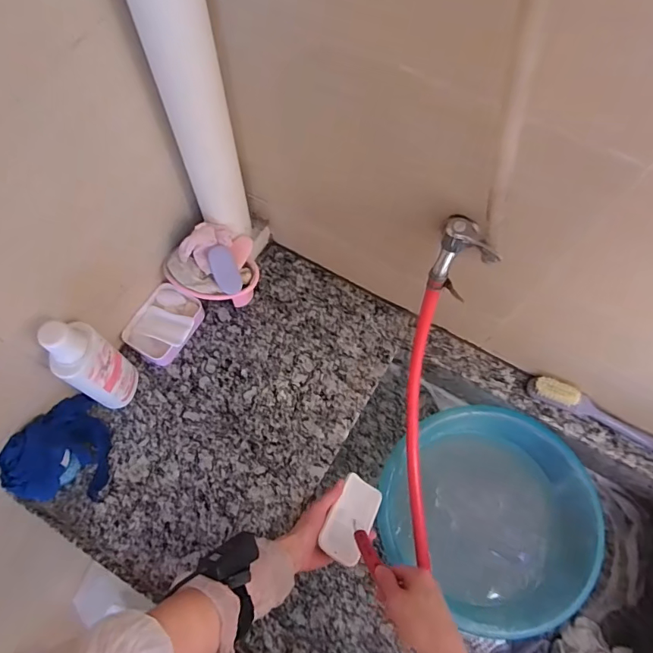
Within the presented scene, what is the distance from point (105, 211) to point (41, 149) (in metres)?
0.115

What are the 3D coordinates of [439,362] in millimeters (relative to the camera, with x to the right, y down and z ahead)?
(191, 67, 765)

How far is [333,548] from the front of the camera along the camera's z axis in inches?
23.46

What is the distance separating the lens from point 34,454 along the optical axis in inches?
23.15

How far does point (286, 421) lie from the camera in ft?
2.301

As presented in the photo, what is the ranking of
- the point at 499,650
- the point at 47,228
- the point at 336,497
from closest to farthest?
the point at 47,228, the point at 336,497, the point at 499,650

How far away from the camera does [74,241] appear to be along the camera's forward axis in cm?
54.6

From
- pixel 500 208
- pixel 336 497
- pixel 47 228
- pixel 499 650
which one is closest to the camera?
pixel 500 208

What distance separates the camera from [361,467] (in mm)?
841

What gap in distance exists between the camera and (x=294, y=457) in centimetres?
67.6

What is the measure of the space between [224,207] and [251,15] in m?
0.263

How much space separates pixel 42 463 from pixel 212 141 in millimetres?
492

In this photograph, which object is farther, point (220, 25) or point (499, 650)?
point (499, 650)

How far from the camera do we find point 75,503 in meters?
0.630

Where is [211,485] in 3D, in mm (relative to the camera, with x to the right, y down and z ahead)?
(-178, 248, 651)

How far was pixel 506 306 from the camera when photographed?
63.2cm

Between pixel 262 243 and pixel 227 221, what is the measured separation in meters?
0.094

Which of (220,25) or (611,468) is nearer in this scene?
(220,25)

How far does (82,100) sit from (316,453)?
1.769ft

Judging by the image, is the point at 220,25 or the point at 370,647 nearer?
the point at 220,25

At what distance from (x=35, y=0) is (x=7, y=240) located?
21.7 centimetres

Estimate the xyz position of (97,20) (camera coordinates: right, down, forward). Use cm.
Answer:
(-22.9, -29.9, 46.2)

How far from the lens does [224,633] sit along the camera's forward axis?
431 millimetres
